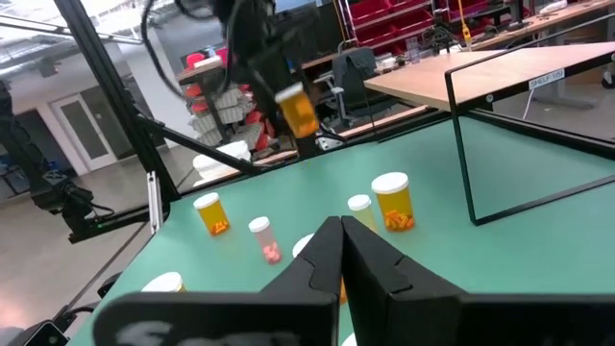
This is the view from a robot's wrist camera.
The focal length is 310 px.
Q: Suppose the camera sits at the origin with axes x forward, y left, z up. Where, in centimeters, is the orange medicine bottle?
A: (44.1, 2.2, 10.4)
